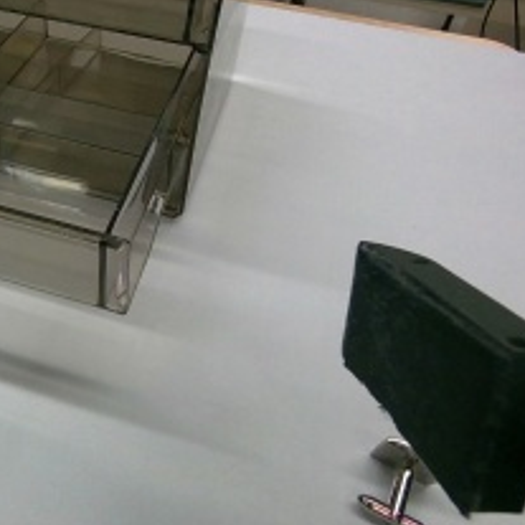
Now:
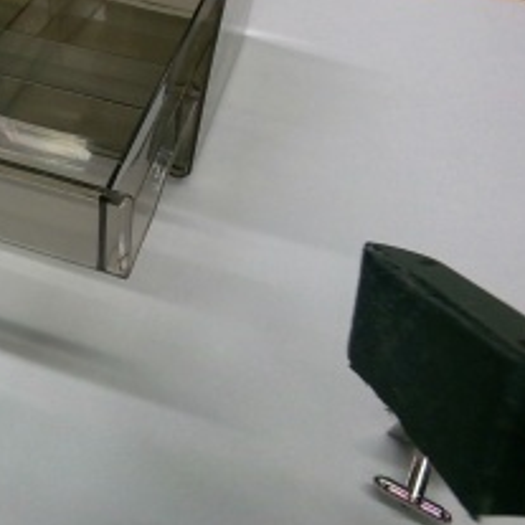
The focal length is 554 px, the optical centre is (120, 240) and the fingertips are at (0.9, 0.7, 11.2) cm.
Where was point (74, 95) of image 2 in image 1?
[73, 143]
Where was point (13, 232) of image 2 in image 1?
[19, 272]
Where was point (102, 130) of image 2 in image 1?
[101, 176]
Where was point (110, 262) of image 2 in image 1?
[109, 299]
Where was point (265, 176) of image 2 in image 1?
[253, 214]
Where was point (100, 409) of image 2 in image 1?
[99, 436]
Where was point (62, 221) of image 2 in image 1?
[64, 263]
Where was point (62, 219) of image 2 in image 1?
[64, 260]
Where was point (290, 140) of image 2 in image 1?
[276, 180]
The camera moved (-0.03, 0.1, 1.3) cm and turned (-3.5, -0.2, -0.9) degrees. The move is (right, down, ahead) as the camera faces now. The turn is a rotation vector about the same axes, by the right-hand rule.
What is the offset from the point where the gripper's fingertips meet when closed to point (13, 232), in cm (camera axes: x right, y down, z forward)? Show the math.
In image 1: (19, 272)
Lens distortion: small
Corrected for the turn = (19, 272) rotated by (3.5, 0.2, 0.9) degrees = (21, 237)
Disparity in x = 21 - 13 = 8 px, too small to triangulate
Depth ~ 13.9 cm
Right of the camera = (x - centre x) * depth / focal length = (13 - 120) * 13.9 / 554 = -2.7 cm
Down from the camera = (y - centre y) * depth / focal length = (232 - 240) * 13.9 / 554 = -0.2 cm
Offset = (right, down, depth) - fingertips = (-2.7, -0.2, 13.9) - (0.9, 0.7, 11.2) = (-3.6, -0.9, 2.7) cm
Between the fingers? no
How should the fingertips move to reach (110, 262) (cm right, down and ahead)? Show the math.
In image 1: (109, 299)
Lens distortion: small
Corrected for the turn = (109, 299) rotated by (3.5, 0.2, 0.9) degrees = (110, 265)
Disparity in y = 265 - 262 = 3 px, too small to triangulate
Depth ~ 13.6 cm
Right of the camera = (x - centre x) * depth / focal length = (110 - 120) * 13.6 / 554 = -0.2 cm
Down from the camera = (y - centre y) * depth / focal length = (262 - 240) * 13.6 / 554 = 0.5 cm
Offset = (right, down, depth) - fingertips = (-0.2, 0.5, 13.6) - (0.9, 0.7, 11.2) = (-1.1, -0.2, 2.4) cm
Between the fingers? no
